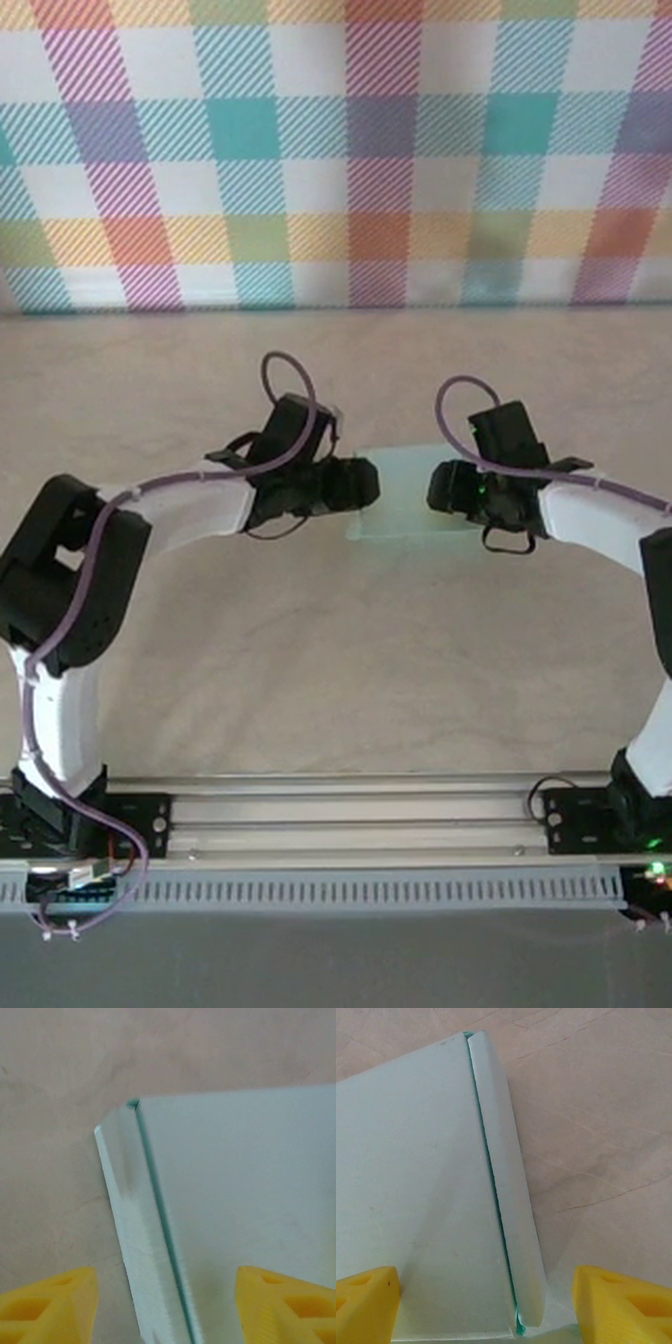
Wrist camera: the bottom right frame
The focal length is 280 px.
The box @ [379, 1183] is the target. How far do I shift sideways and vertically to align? Left by 39 mm, then up by 26 mm
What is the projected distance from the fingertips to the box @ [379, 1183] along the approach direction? 21 mm
